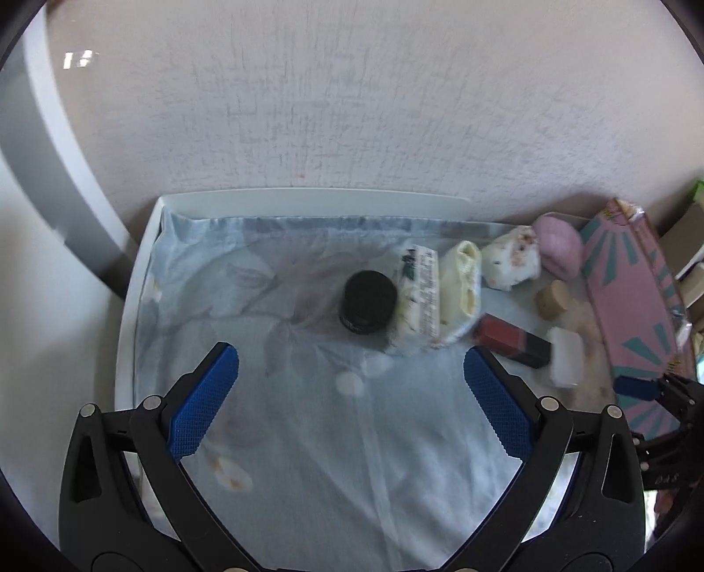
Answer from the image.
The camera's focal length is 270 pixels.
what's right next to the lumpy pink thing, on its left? a white lumpy thing with brownish marks is next to it.
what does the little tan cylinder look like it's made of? it looks like it's made of cork or wood.
depth of the black round jar at pixel column 368, row 302
In cm, please. Return JSON. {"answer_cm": 18.7}
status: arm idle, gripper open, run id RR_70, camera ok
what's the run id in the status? it's RR_70
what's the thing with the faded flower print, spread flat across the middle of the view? cloth
how far away is the spot at pixel column 425, row 292 from the textured wall at pixel column 352, row 110
In cm, please. Return JSON. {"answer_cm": 13.1}
